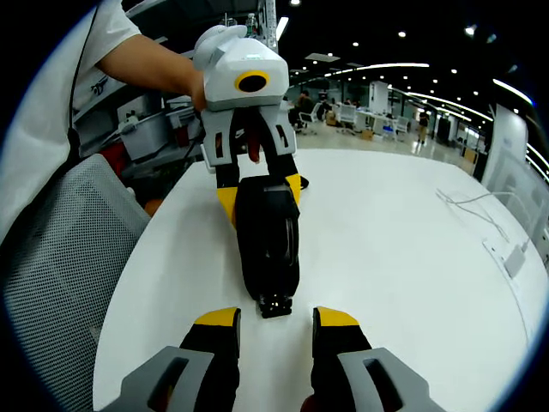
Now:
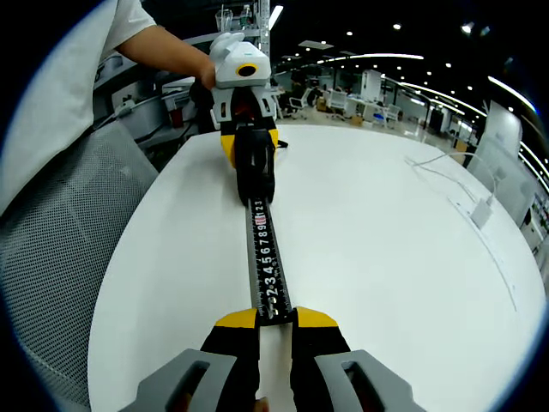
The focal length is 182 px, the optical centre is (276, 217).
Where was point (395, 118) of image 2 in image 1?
[404, 129]
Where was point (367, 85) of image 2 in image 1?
[375, 97]
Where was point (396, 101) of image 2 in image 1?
[404, 112]
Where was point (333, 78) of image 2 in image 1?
[341, 91]
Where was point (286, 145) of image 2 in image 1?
[306, 184]
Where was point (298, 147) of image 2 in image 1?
[320, 185]
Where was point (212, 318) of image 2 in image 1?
out of view
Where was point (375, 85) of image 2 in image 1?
[382, 96]
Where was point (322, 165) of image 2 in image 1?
[352, 214]
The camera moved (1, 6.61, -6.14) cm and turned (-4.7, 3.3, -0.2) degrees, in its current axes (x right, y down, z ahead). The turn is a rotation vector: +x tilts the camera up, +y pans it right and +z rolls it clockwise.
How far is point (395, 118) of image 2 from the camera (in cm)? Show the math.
Same point in image 1: (404, 129)
Lens distortion: too large to triangulate
Estimated depth ≈ 325.7 cm
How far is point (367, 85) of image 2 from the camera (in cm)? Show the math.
Same point in image 1: (375, 97)
Lens distortion: too large to triangulate
Estimated depth ≈ 368.0 cm
